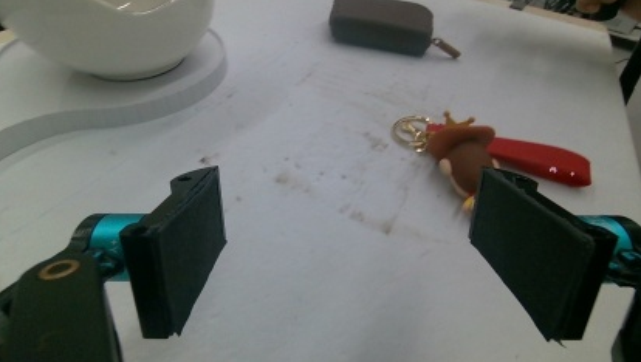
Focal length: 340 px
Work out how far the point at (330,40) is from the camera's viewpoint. 35.2cm
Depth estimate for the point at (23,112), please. 21.1cm
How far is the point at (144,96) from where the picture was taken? 23.4cm
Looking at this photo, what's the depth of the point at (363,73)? 30.9cm
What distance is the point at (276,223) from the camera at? 18.4cm
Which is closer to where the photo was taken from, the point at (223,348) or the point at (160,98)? the point at (223,348)
